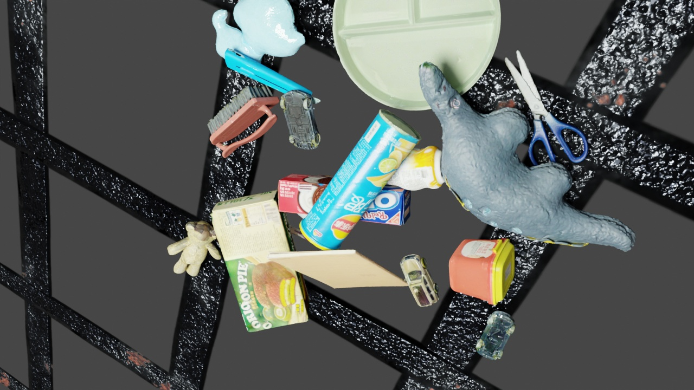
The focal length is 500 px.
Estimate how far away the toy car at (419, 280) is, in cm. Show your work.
Edge pixels: (407, 255), (431, 305)
Real size across the view ≈ 9.3 cm
Apparent size = sqrt((431 - 407)^2 + (305 - 255)^2) = 55 px
Distance from the camera = focal length * real size / apparent size = 500 * 9.3 / 55 = 84.5 cm
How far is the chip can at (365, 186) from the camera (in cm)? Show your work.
Edge pixels: (402, 121), (313, 245)
Real size across the view ≈ 21.9 cm
Apparent size = sqrt((402 - 313)^2 + (245 - 121)^2) = 153 px
Distance from the camera = focal length * real size / apparent size = 500 * 21.9 / 153 = 71.6 cm
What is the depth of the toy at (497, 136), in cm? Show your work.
Edge pixels: (424, 62), (594, 244)
Real size across the view ≈ 33.3 cm
Apparent size = sqrt((594 - 424)^2 + (244 - 62)^2) = 249 px
Distance from the camera = focal length * real size / apparent size = 500 * 33.3 / 249 = 66.9 cm
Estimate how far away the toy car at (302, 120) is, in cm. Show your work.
Edge pixels: (297, 90), (302, 149)
Real size across the view ≈ 9.4 cm
Apparent size = sqrt((302 - 297)^2 + (149 - 90)^2) = 59 px
Distance from the camera = focal length * real size / apparent size = 500 * 9.4 / 59 = 79.7 cm
